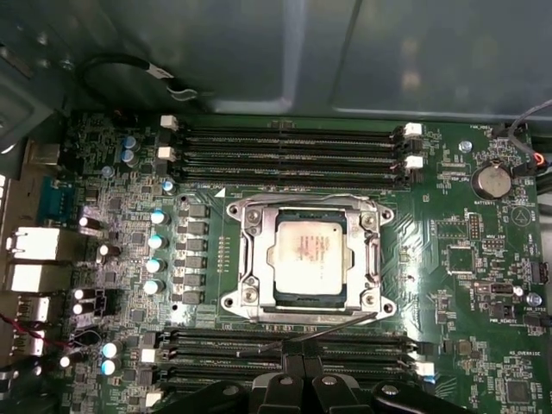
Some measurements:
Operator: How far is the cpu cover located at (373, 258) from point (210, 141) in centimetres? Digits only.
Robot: 12.3
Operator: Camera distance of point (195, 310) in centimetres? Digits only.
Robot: 20.2
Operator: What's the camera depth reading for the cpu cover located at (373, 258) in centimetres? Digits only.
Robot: 20.1
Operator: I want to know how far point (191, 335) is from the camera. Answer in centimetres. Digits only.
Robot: 19.7
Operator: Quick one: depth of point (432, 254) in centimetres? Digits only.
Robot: 20.7
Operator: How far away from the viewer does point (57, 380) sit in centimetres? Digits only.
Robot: 19.6
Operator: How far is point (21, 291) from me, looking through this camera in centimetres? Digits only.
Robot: 17.7
